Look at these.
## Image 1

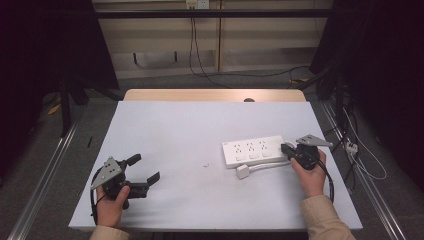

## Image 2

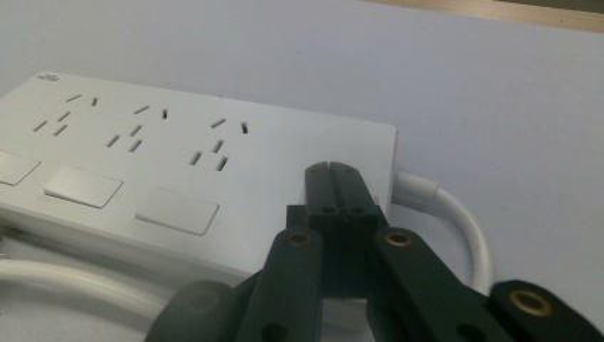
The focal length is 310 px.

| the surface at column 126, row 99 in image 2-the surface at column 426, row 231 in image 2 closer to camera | The surface at column 426, row 231 in image 2. |
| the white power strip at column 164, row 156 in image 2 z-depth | 13.7 cm. |
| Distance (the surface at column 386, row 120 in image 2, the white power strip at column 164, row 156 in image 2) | 12.6 cm. |
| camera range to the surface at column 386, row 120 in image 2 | 18.9 cm. |
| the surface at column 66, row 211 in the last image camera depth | 11.9 cm. |
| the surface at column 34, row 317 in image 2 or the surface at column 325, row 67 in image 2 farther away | The surface at column 325, row 67 in image 2. |
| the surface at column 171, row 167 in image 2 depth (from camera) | 13.2 cm. |
